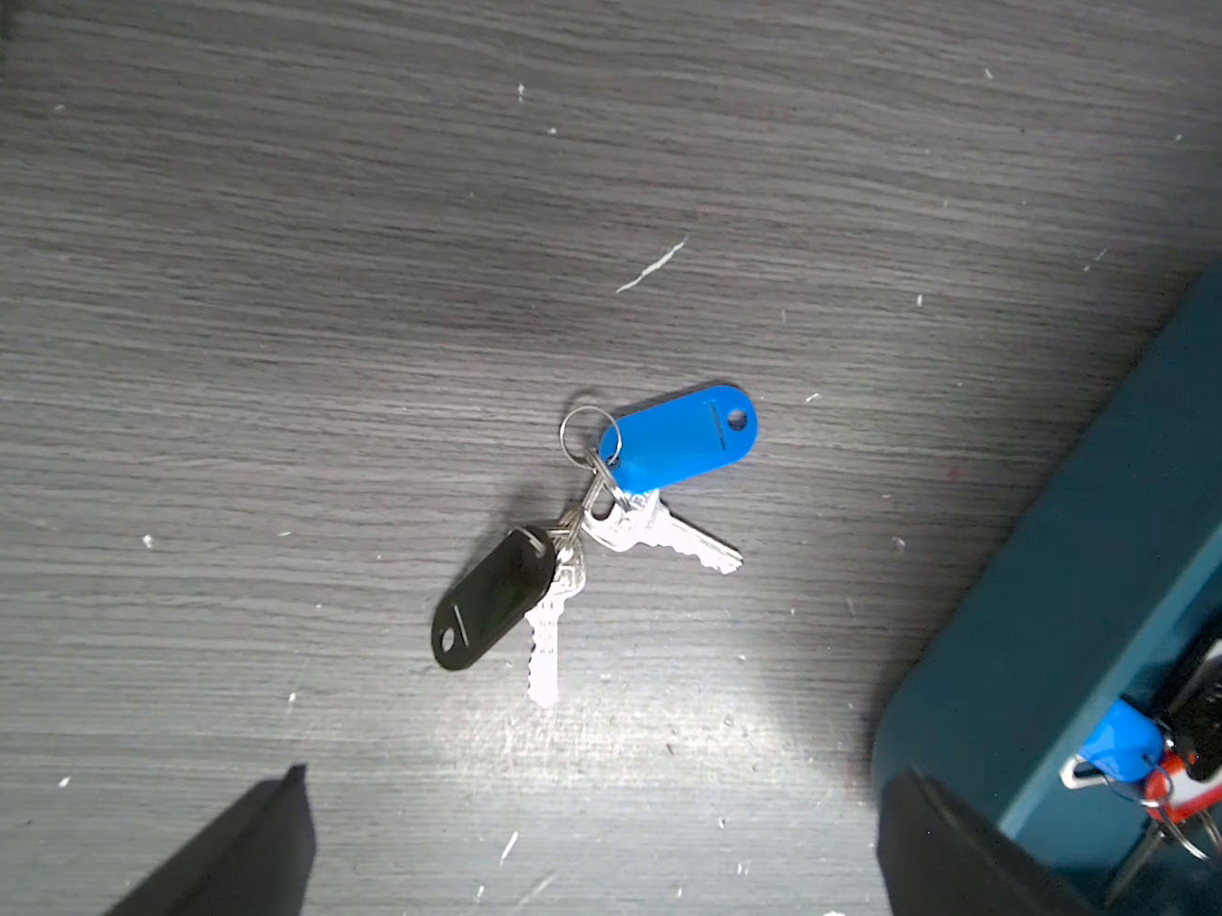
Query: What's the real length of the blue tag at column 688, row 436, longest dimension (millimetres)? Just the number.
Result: 45
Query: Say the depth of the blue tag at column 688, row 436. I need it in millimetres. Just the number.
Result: 183
